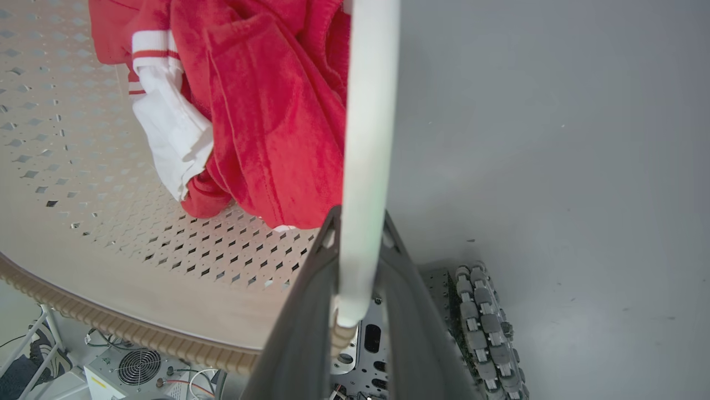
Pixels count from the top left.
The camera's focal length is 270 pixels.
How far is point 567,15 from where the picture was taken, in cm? About 32.4 cm from the camera.
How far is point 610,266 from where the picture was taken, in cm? About 42.9 cm from the camera.
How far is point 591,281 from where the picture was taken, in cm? About 45.0 cm from the camera.
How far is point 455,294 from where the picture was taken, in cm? About 47.5 cm from the camera.
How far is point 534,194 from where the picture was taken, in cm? About 41.9 cm from the camera.
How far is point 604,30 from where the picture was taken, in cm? About 32.0 cm from the camera.
